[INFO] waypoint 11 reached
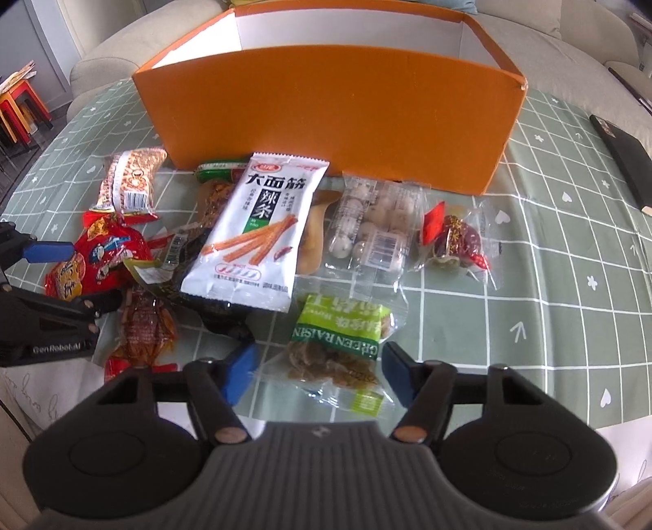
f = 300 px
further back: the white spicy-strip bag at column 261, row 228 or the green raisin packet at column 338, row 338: The white spicy-strip bag.
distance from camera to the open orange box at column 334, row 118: 193 mm.
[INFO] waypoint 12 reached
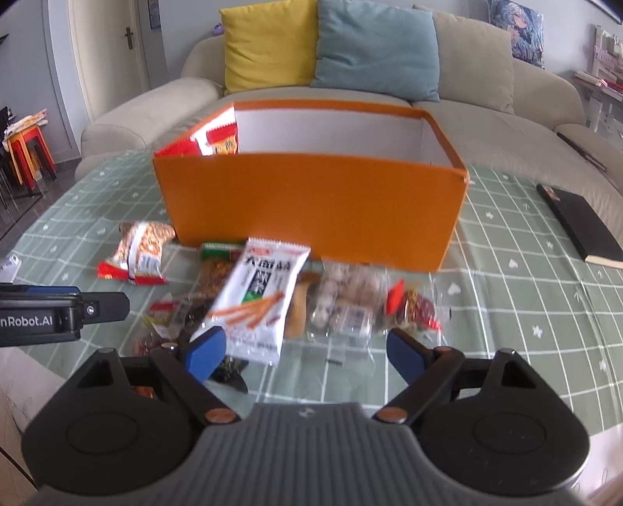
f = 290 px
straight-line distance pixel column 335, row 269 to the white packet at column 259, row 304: 85 mm.
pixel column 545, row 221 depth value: 345 mm.
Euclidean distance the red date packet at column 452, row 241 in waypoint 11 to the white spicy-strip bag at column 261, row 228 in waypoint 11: 118 mm.
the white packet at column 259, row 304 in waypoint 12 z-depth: 217 mm.
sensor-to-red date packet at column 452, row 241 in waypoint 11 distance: 175 mm.
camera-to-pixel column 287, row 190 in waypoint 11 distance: 202 mm.
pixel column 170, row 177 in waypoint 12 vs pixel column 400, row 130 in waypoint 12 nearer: Pixel column 170, row 177 in waypoint 12.
